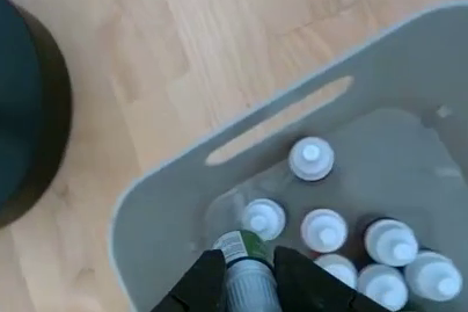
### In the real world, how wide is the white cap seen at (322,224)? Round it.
Probably around 2 centimetres.

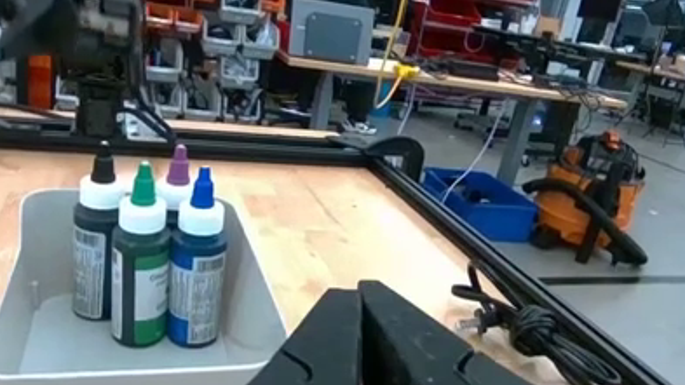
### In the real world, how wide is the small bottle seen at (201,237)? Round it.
Probably around 3 centimetres.

